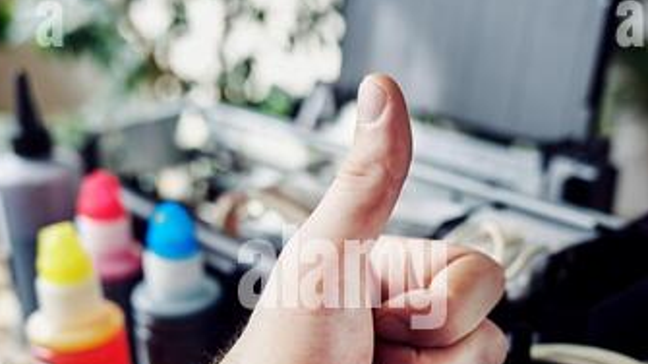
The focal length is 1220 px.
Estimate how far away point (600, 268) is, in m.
0.633
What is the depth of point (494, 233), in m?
0.635
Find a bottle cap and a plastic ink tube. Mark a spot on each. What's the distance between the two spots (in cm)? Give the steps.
Bottle cap: pixel (29, 124), depth ≈ 75.5 cm
Plastic ink tube: pixel (29, 192), depth ≈ 75.6 cm
Offset across the image ≈ 4.2 cm
Depth offset = 75.6 - 75.5 = 0.1 cm
Straight-line distance = √(offset across the image² + depth offset²) = √(4.2² + 0.1²) = 4.2 cm
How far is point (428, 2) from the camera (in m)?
0.769
